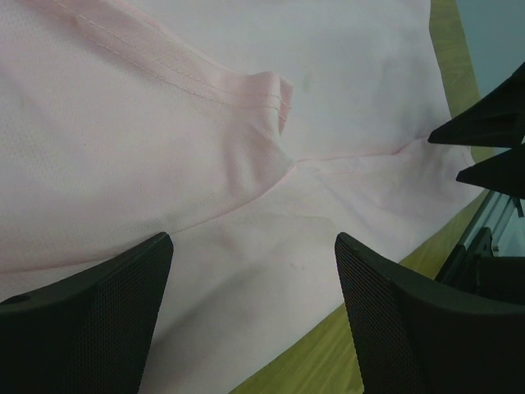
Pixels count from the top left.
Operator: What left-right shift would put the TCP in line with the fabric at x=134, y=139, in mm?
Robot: left by 53 mm
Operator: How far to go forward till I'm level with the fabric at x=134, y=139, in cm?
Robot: about 3.4 cm
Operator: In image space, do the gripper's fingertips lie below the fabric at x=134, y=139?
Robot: yes
